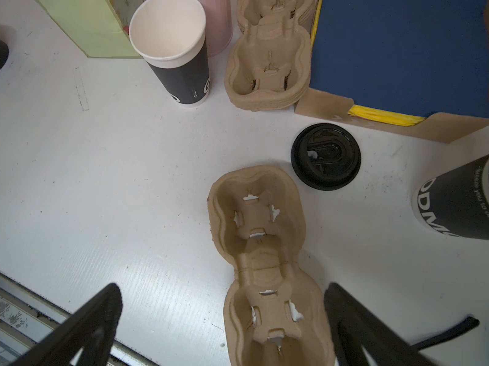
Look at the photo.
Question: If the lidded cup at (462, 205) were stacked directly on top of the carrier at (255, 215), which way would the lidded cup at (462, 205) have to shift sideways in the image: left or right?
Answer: Left

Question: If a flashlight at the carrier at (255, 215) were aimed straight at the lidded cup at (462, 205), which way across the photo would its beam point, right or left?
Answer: Right

